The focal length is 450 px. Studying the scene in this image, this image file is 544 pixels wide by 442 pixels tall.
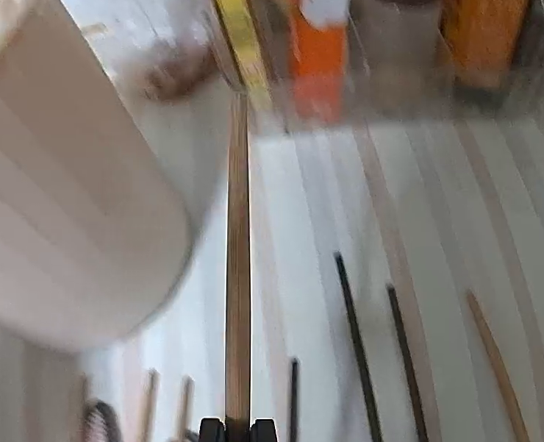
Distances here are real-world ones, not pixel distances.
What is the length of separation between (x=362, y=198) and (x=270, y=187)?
6.5 centimetres

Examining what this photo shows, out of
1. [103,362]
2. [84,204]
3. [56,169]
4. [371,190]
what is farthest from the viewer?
[371,190]

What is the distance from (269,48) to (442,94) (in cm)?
13.1

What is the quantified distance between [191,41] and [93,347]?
0.855ft

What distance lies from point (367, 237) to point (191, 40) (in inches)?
8.77

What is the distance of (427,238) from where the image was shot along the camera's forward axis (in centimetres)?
29.3

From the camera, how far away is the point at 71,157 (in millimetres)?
175

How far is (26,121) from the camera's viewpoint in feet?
0.48

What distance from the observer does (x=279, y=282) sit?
29.0 cm

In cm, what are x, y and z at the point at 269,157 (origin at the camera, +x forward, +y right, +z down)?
(33.9, -0.2, -4.8)

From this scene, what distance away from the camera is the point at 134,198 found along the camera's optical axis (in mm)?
225

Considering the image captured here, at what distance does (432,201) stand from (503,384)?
5.19 inches

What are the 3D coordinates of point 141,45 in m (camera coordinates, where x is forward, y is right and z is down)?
(0.381, -0.112, -0.163)

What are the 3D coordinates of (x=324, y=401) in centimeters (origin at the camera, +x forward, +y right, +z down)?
(25.0, 3.2, 10.4)

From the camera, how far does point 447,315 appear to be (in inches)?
10.51

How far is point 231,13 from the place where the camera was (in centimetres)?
26.3

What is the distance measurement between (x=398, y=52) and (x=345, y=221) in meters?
0.12

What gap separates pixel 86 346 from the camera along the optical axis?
0.28m

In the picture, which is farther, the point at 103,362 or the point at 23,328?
the point at 103,362

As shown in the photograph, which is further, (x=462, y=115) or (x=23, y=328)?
(x=462, y=115)

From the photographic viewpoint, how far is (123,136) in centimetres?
21.2

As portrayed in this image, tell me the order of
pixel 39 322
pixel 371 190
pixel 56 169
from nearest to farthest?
pixel 56 169
pixel 39 322
pixel 371 190

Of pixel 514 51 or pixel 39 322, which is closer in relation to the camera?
pixel 39 322
